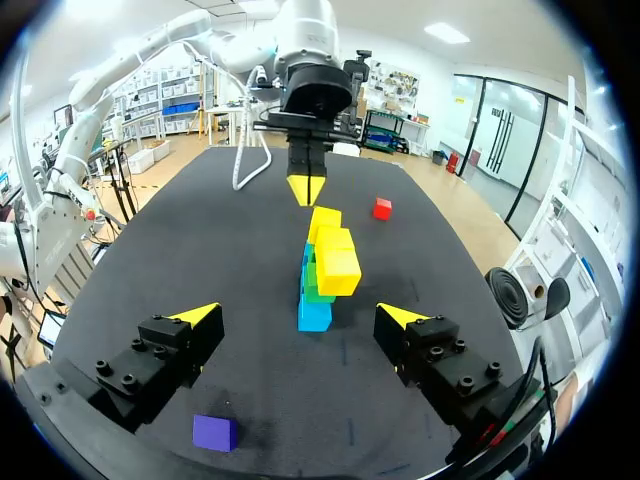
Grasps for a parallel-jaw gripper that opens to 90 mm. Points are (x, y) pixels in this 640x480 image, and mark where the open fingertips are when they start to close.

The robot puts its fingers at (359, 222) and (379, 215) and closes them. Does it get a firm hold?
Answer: No

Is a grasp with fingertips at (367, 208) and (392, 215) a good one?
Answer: Yes

